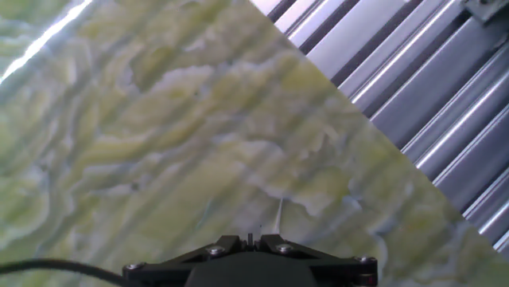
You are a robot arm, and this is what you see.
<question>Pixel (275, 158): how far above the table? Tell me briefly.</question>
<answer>Its height is 0.0 cm.</answer>
